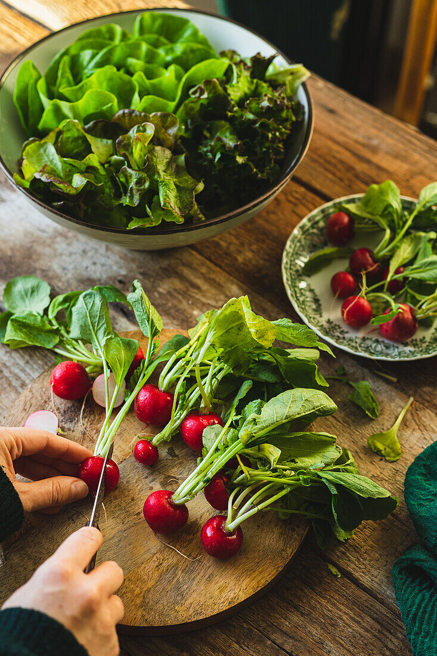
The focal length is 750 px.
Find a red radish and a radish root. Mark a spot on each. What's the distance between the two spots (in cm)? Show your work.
Red radish: at (164, 512), depth ≈ 52.3 cm
Radish root: at (175, 549), depth ≈ 52.9 cm
Difference in the image plane ≈ 2.8 cm
Depth difference = 52.9 - 52.3 = 0.6 cm
Total distance = √(difference in the image plane² + depth difference²) = √(2.8² + 0.6²) = 2.9 cm
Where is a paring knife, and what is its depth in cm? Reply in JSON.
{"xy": [98, 507], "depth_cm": 51.1}
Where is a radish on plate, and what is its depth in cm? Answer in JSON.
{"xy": [400, 325], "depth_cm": 62.0}
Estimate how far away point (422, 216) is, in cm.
68.0
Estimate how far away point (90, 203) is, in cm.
60.1
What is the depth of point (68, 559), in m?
0.450
